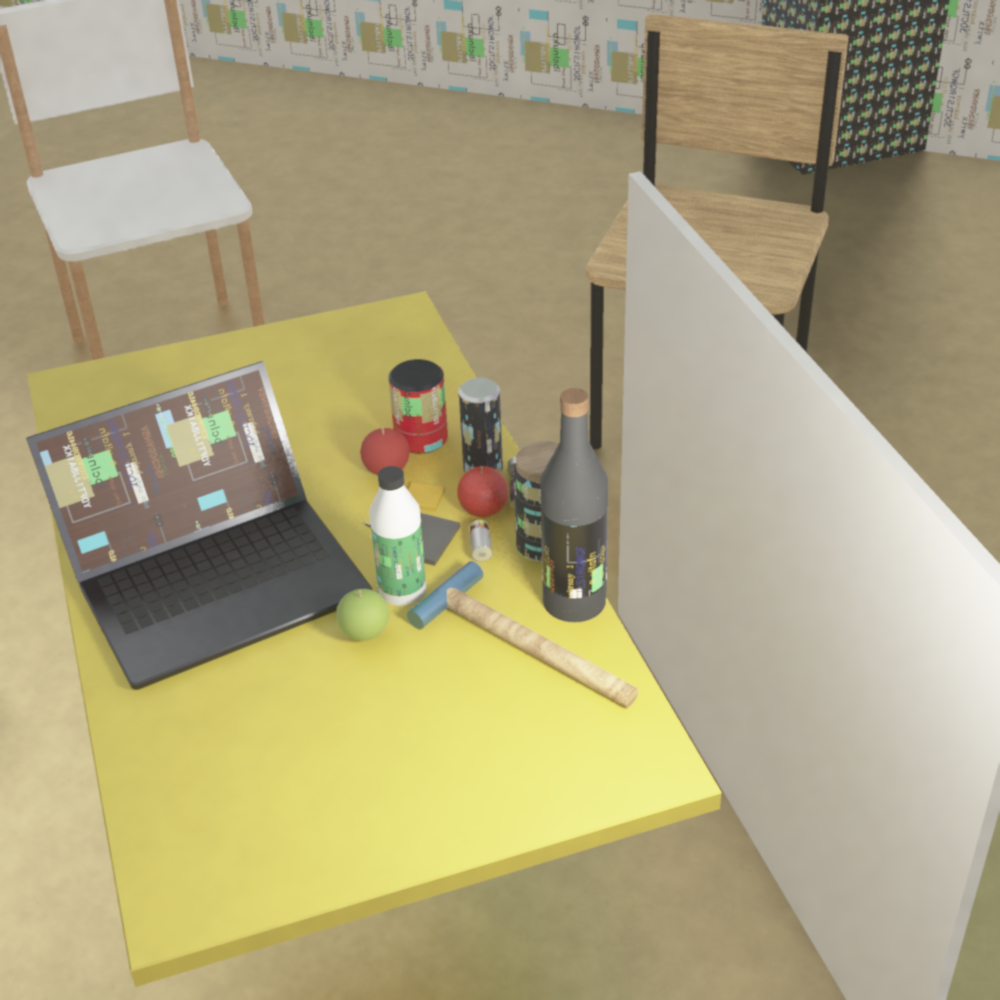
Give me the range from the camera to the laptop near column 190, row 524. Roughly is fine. 6 ft
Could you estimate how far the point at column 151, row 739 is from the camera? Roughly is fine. 5 ft
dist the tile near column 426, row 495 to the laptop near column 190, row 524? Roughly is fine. 1 ft
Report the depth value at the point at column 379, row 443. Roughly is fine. 6 ft
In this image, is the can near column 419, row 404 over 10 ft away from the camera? No
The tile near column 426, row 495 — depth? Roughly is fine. 6 ft
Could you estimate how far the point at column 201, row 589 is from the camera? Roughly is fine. 6 ft
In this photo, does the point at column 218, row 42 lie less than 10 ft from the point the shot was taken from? No
